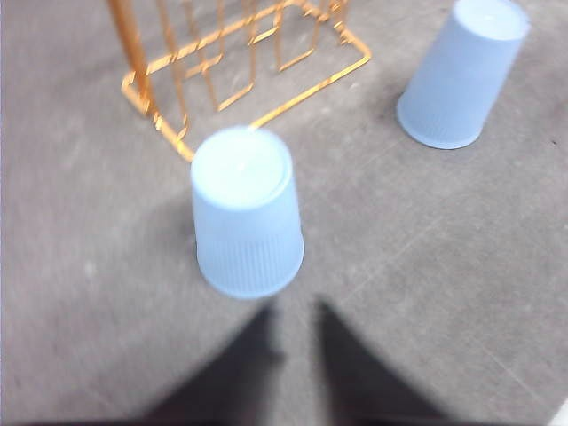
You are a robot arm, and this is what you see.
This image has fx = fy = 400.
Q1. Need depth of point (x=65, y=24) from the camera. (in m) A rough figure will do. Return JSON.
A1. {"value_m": 0.45}

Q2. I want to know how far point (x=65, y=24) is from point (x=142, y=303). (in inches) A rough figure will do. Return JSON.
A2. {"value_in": 14}

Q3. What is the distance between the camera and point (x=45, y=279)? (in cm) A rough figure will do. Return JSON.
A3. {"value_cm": 31}

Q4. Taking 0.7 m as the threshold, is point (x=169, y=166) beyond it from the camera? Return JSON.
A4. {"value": false}

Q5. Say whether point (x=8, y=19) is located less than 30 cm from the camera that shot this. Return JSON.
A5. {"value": false}

